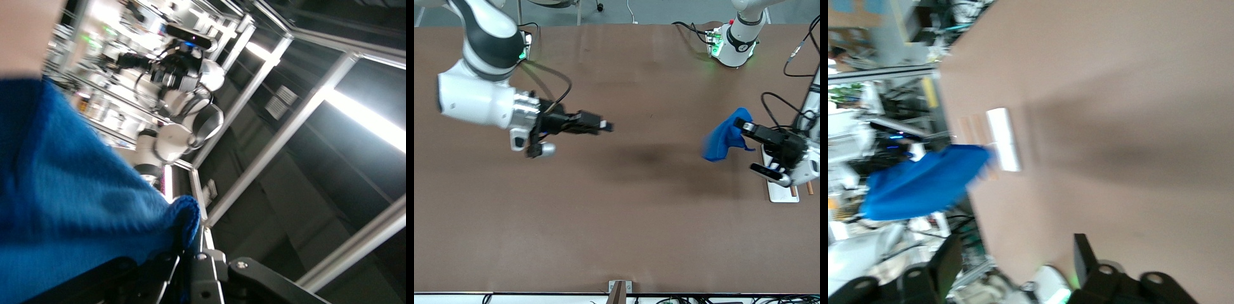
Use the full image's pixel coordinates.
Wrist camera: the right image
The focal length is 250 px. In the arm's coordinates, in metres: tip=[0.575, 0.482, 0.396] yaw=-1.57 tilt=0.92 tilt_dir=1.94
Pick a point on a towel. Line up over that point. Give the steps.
Towel: pixel (923, 181)
Spot straight below the gripper: (1209, 127)
Gap right in the image: about -0.223 m
Gap up in the image: about -0.051 m
Image right, in the arm's axes = (cos(yaw), sin(yaw)) = (cos(-1.57), sin(-1.57)) = (0.001, -1.000)
Image up, in the arm's axes = (-sin(yaw), cos(yaw)) = (1.000, 0.001)
Move = gap right * image right + gap up * image up = -0.223 * (0.001, -1.000) + (-0.051) * (1.000, 0.001) = (-0.051, 0.223) m
New position = tip + move = (0.575, 0.482) + (-0.051, 0.223) = (0.524, 0.705) m
Distance to move = sqrt((-0.051)^2 + 0.223^2) = 0.229 m
Lined up before the move (within 0.02 m)? 0.229 >= 0.02, so no
